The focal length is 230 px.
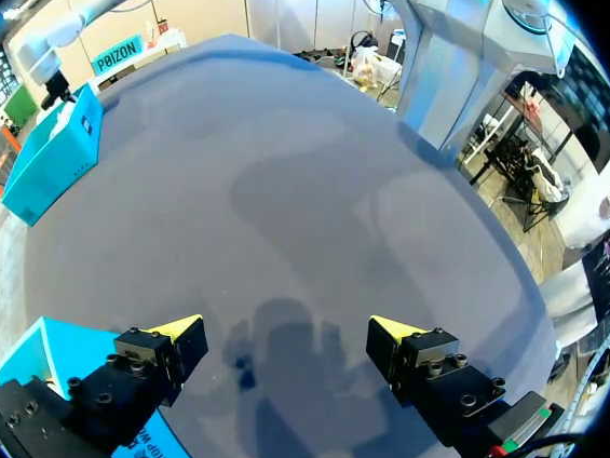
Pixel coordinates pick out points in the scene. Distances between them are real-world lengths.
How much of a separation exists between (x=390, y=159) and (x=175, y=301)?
0.405 m

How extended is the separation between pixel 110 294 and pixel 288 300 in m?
0.268

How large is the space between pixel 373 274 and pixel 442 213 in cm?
17.3

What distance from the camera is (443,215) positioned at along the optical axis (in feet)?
1.080

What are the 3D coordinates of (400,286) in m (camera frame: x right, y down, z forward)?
(0.125, 0.074, 0.274)

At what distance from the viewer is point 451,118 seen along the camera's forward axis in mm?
590

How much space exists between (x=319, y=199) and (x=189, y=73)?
623 mm

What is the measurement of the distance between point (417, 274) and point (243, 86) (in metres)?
0.548

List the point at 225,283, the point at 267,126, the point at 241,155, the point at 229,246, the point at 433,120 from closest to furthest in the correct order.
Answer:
1. the point at 225,283
2. the point at 229,246
3. the point at 241,155
4. the point at 267,126
5. the point at 433,120

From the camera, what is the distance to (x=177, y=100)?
0.451 m

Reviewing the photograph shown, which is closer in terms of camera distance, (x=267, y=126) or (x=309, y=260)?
(x=309, y=260)

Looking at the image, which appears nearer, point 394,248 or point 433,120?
point 394,248

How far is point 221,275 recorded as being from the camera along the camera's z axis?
0.267 metres

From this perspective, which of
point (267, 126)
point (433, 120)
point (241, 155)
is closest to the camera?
point (241, 155)

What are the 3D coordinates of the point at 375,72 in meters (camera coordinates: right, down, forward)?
(0.734, -1.558, 1.823)

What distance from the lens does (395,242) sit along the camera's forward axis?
0.992 ft

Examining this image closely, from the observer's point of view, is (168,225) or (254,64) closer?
(168,225)

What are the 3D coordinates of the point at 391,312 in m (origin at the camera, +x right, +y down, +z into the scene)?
(0.110, 0.104, 0.258)

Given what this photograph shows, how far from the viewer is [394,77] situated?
1777mm

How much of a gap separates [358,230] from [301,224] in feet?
0.259

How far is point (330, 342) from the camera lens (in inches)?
9.43

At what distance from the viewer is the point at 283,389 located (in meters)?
0.211

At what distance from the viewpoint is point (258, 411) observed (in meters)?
0.195
